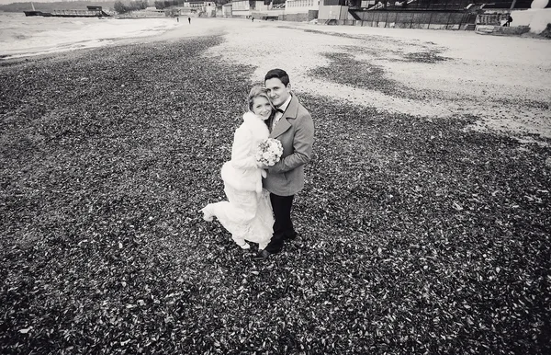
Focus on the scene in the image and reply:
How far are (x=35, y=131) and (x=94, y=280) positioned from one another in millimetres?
8913

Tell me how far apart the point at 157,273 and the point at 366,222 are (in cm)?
477

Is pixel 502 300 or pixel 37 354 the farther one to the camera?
pixel 502 300

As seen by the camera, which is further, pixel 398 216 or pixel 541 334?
pixel 398 216

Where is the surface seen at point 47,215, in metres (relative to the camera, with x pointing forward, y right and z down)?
(6.34, -5.59, 0.93)

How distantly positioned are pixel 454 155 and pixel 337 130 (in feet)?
13.9

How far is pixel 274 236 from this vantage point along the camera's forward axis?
208 inches

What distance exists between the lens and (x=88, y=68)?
18438 millimetres

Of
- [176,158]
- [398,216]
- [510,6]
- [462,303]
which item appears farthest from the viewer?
[510,6]

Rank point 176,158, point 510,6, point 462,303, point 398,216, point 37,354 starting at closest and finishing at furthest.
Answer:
point 37,354 → point 462,303 → point 398,216 → point 176,158 → point 510,6

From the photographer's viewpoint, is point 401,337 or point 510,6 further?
point 510,6

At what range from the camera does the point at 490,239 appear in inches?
228

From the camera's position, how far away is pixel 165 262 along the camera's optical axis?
5254mm

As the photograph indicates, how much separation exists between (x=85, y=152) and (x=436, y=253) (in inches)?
429

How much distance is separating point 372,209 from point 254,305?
3.89 m

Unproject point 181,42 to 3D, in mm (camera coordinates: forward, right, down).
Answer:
(31891, -11600, -16580)

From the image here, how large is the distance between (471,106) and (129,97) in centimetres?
1778

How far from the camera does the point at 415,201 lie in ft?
22.9

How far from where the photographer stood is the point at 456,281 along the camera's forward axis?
4.91m

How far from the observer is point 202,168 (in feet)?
27.3

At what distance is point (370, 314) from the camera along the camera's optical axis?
441 cm

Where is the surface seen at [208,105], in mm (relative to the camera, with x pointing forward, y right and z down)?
(12984, -3341, -3617)

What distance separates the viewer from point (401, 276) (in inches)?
198
